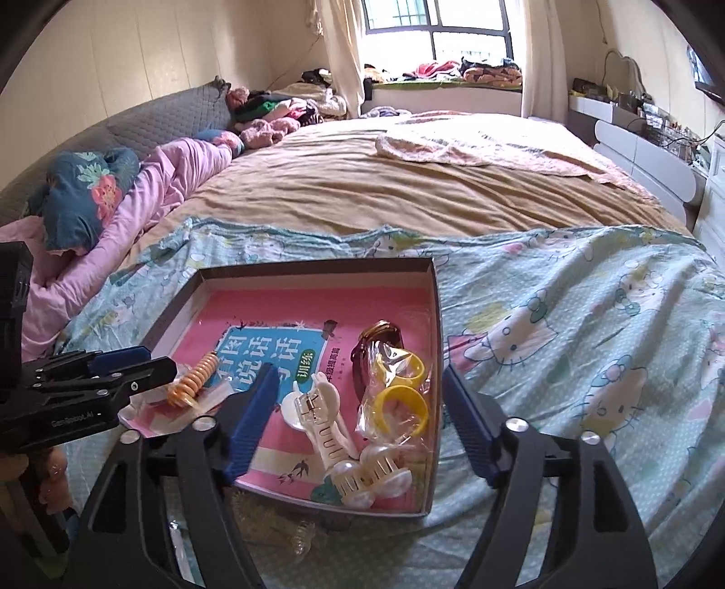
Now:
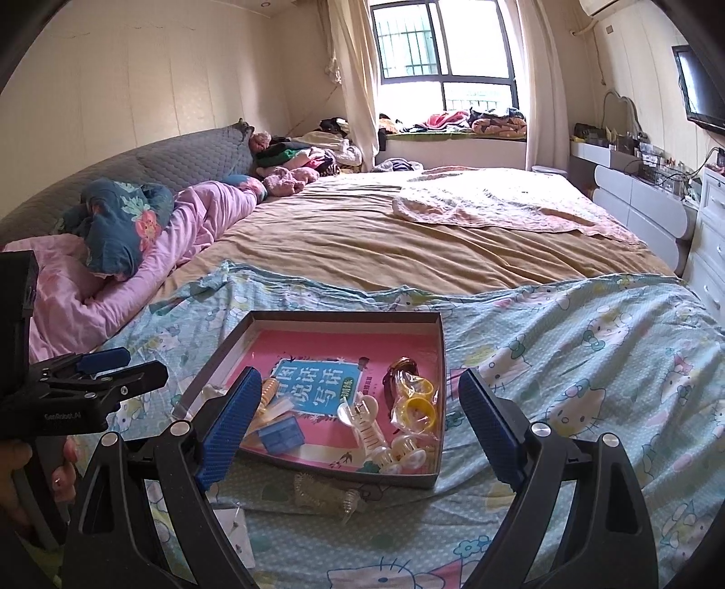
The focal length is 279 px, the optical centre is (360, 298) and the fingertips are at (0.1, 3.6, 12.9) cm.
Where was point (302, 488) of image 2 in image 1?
[242, 510]
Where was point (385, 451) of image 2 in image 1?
[349, 472]
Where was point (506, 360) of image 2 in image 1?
[524, 325]
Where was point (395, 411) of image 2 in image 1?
[365, 409]
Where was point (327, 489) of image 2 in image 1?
[273, 515]
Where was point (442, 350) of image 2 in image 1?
[437, 308]
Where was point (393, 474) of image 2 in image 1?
[360, 509]
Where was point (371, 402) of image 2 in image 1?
[330, 392]
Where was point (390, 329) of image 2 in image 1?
[367, 281]
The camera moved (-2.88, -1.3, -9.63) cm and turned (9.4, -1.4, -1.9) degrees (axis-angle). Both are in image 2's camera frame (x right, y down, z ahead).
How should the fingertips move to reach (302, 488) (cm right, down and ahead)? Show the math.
Same point in image 1: (242, 510)
Lens distortion: too large to triangulate
Depth by eye ~ 20.7 cm
Right of the camera ~ -5.3 cm
Down from the camera ~ 17.4 cm
From the fingertips = (right, down, depth) - fingertips = (-5.3, 17.4, 20.7) - (0.1, 3.6, 12.9) = (-5.4, 13.8, 7.8) cm
Is that point where the fingertips would close? no
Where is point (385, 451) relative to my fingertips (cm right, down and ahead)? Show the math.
Same point in image 1: (349, 472)
Lens distortion: large, but it mostly cancels out here
Without the rotation = (349, 472) rotated by (-9.4, 1.4, 1.9) degrees = (348, 543)
Parallax in y = 543 - 451 = 92 px
Pixels from centre = 543 - 298 = 245 px
Depth = (focal length * move down - pixels from centre * move ahead) / parallax = (279 * (-1.3) - 245 * (-9.63)) / 92 = (-362.7 - (-2359.35)) / 92 = 1996.65 / 92 = 21.7 cm
Right of the camera ~ 2.2 cm
Down from the camera ~ 13.5 cm
From the fingertips = (right, down, depth) - fingertips = (2.2, 13.5, 21.7) - (0.1, 3.6, 12.9) = (2.1, 9.9, 8.8) cm
Is that point where the fingertips would close? no
